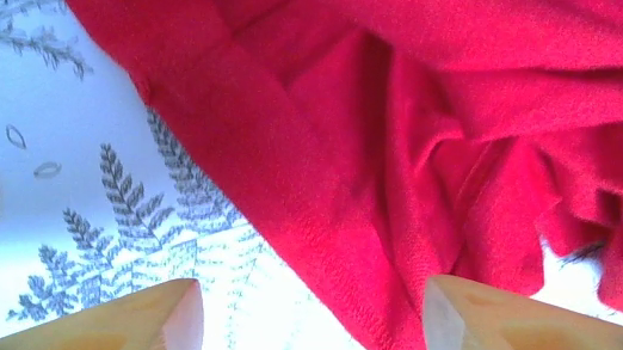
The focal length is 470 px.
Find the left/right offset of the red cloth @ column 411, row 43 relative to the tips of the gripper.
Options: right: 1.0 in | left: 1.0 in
right: 1.0 in
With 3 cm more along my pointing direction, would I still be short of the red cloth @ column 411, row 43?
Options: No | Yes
Yes
